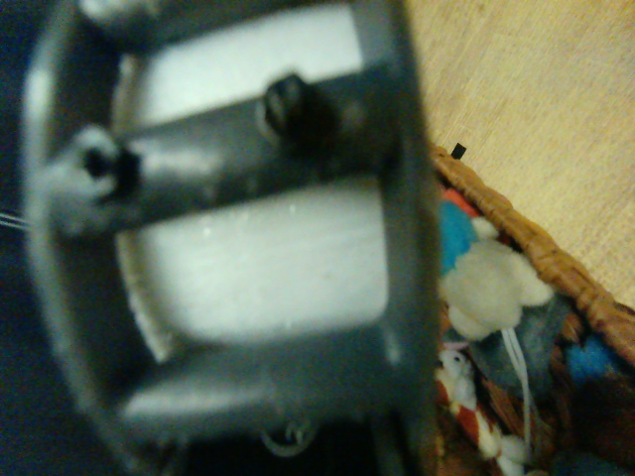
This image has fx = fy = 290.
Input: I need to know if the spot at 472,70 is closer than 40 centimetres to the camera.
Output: Yes.
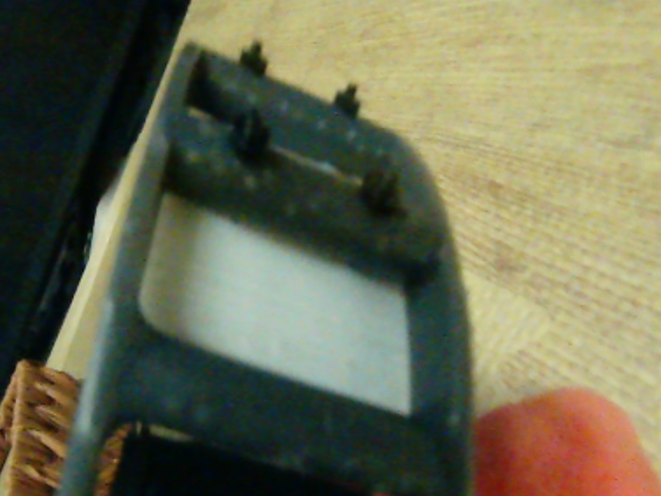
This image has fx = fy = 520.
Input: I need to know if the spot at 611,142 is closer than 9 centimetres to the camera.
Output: No.
